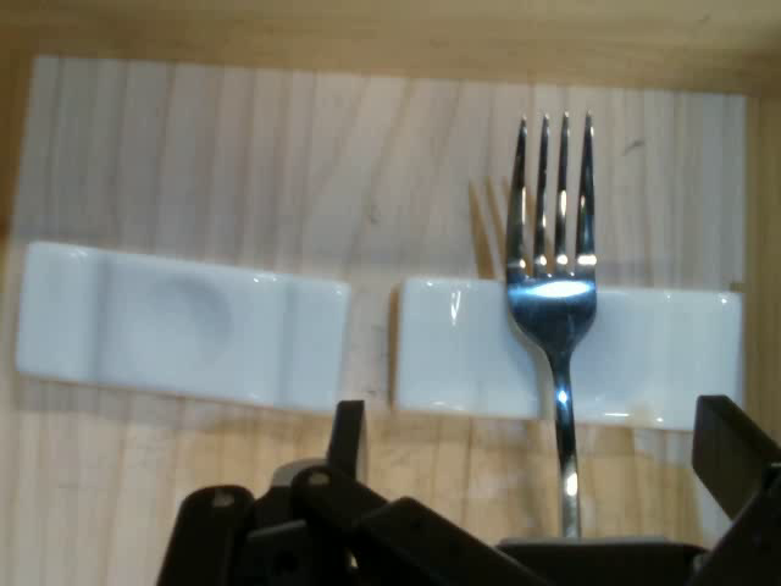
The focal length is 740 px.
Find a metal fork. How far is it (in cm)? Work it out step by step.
Pixel: (552, 302)
Endpoints: (518, 325), (590, 325)
Apparent span = 590 - 518 = 72 px
True span ≈ 2.1 cm
Distance = focal length × true span / apparent span = 740 × 2.1 / 72 = 21.6 cm
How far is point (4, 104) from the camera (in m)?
0.260
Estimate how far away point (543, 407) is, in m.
0.227
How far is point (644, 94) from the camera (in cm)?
25.5
